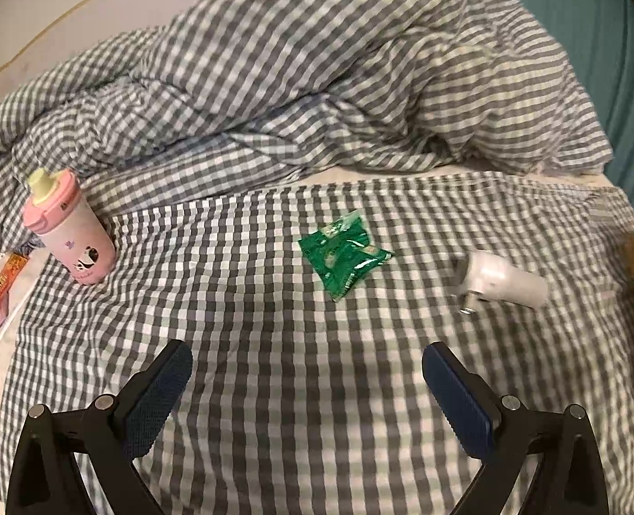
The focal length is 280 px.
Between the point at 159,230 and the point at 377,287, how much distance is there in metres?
0.284

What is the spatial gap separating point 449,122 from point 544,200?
19.1cm

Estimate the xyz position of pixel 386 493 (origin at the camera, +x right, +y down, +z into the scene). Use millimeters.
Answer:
(51, 165, 141)

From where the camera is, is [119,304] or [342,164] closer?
[119,304]

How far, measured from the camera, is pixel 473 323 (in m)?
0.222

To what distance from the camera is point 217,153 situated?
325 mm

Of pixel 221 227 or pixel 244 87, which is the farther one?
pixel 221 227

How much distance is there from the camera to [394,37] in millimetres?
239

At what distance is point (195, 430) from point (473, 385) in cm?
19.8

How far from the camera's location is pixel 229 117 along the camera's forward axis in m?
0.288

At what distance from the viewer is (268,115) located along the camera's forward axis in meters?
0.317

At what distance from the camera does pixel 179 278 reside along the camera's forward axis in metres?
0.274

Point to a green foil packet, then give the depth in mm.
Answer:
[343,252], 261 mm

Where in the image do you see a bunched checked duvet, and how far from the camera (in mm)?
(317,79), 278 mm

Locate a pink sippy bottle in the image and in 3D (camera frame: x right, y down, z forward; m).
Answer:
(69, 227), at (-0.278, -0.036, 0.225)

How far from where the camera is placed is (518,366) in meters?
0.189

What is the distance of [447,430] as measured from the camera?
16.7cm

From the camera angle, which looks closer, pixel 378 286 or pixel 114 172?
pixel 378 286

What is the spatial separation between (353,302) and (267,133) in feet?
0.763

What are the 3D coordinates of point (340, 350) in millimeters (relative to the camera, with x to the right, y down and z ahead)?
(19, 75, 218)
